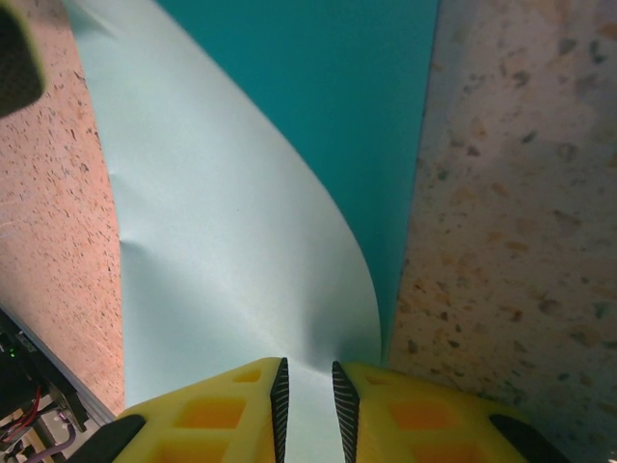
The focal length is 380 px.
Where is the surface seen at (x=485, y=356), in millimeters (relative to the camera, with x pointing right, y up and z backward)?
(30, -21, -65)

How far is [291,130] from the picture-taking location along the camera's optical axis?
70mm

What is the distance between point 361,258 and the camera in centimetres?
7.3

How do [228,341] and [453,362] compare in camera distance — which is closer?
[453,362]

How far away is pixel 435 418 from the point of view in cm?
6.6

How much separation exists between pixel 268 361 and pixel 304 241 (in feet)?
0.095

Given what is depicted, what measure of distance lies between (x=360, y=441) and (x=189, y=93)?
0.079m

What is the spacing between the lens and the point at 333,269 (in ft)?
0.257

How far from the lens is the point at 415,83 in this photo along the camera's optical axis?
5.3 centimetres

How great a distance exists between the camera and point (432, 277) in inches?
2.56

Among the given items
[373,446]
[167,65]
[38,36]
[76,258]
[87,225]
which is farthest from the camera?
[76,258]

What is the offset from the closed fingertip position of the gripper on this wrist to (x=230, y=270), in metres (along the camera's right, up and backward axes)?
(-0.023, 0.025, -0.009)

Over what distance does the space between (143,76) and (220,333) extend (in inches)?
3.02

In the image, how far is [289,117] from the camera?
0.069m

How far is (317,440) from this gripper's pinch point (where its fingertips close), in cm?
3.3

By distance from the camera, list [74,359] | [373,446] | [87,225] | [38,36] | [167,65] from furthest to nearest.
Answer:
[74,359]
[87,225]
[38,36]
[167,65]
[373,446]

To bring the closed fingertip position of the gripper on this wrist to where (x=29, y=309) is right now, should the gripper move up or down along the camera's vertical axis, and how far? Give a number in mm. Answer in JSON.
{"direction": "down", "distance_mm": 31}

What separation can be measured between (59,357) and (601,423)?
0.408m

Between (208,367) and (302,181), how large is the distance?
0.307ft

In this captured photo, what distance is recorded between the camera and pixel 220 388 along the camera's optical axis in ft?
0.238

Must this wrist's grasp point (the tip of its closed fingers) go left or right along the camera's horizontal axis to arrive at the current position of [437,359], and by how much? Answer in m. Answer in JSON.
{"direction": "right", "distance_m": 0.023}

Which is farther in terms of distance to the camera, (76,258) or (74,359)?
(74,359)

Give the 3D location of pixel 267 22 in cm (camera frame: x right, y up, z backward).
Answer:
(-0.7, 3.6, -6.3)

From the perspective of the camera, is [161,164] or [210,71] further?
[161,164]

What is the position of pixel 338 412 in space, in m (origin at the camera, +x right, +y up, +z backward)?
(0.007, -0.040, -0.086)

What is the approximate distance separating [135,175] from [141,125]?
18 mm

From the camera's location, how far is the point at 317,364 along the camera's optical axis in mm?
96
